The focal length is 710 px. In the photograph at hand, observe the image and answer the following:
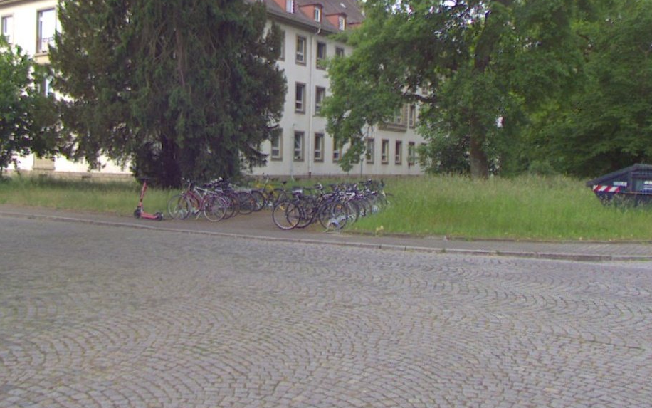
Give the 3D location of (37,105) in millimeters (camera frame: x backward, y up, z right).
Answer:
(-29463, 4152, -12676)

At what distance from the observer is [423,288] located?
29.7ft

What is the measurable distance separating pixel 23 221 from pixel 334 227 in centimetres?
782

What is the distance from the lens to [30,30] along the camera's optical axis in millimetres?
42766

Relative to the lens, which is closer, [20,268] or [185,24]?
[20,268]

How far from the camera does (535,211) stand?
712 inches

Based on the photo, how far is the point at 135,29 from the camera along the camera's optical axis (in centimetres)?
2476

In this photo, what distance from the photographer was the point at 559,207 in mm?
19283

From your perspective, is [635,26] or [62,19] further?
[635,26]

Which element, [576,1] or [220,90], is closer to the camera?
[220,90]

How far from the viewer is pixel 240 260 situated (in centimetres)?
1092

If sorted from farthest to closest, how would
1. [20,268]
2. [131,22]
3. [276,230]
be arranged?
1. [131,22]
2. [276,230]
3. [20,268]

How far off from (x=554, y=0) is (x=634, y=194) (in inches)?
694

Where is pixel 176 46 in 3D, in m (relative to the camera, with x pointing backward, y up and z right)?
(-26.32, 5.80, -5.69)

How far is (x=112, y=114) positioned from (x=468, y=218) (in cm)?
1341

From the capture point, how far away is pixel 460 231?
1667cm

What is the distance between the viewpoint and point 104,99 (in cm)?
2466

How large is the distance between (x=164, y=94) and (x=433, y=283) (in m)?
17.6

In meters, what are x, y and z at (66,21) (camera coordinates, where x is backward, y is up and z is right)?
(-27.68, 7.23, -10.68)

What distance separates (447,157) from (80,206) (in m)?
29.4

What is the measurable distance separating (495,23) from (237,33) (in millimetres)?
15435

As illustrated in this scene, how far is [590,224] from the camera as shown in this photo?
57.9 ft

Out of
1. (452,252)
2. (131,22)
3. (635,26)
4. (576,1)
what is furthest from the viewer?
(635,26)
